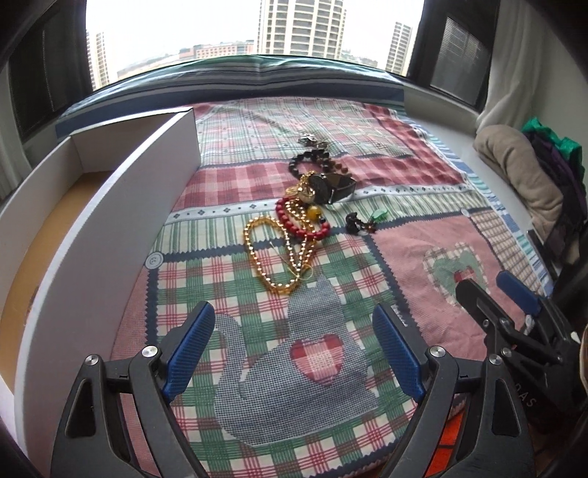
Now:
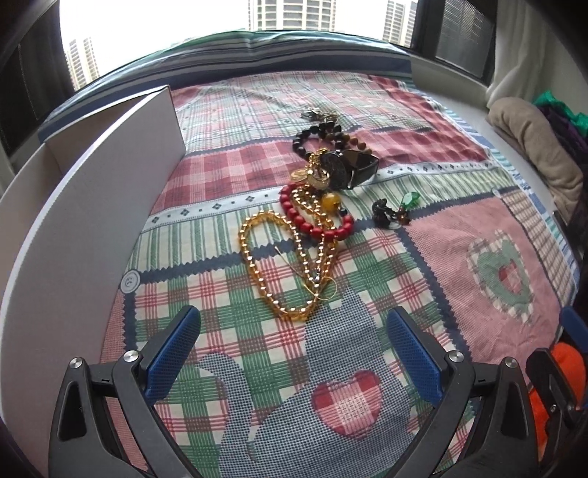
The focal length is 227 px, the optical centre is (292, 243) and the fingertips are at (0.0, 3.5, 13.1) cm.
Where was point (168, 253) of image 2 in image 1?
[187, 241]
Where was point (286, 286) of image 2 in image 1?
[276, 269]
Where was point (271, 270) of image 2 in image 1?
[266, 258]
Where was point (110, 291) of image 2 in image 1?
[136, 266]
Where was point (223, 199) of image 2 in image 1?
[232, 205]
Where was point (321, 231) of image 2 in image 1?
[304, 232]
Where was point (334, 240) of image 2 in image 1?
[313, 240]
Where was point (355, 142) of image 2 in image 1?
[339, 166]
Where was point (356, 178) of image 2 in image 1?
[335, 196]
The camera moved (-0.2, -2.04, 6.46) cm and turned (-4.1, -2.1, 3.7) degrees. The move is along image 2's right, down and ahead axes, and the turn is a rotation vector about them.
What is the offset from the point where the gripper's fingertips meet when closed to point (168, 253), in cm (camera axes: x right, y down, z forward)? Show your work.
Same point in image 1: (187, 241)
Lens distortion: too large to triangulate
Estimated depth ~ 17.7 cm
Right of the camera ~ -10.8 cm
Down from the camera ~ 0.9 cm
From the fingertips = (right, down, depth) - fingertips = (-10.8, 0.9, 17.7) - (0.0, 3.5, 13.1) = (-10.8, -2.6, 4.6) cm
Between the fingers? no
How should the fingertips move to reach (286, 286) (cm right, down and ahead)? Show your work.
Same point in image 1: (276, 269)
Lens distortion: small
With the camera's turn undone = (276, 269) rotated by (4.1, 2.1, -3.7) degrees = (286, 253)
Shift in y = 253 - 286 = -33 px
Pixels from centre = 253 - 243 = 10 px
Depth = (focal length * move down - pixels from centre * move ahead) / shift = (227 * (-2.04) - 10 * 6.46) / (-33) = (-463.08 - 64.6) / (-33) = -527.68 / (-33) = 16.0 cm
Right of the camera = (x - centre x) * depth / focal length = (286 - 292) * 16.0 / 227 = -0.4 cm
Down from the camera = (y - centre y) * depth / focal length = (286 - 243) * 16.0 / 227 = 3.0 cm
From the fingertips = (right, down, depth) - fingertips = (-0.4, 3.0, 16.0) - (0.0, 3.5, 13.1) = (-0.4, -0.5, 2.9) cm
Between the fingers? no
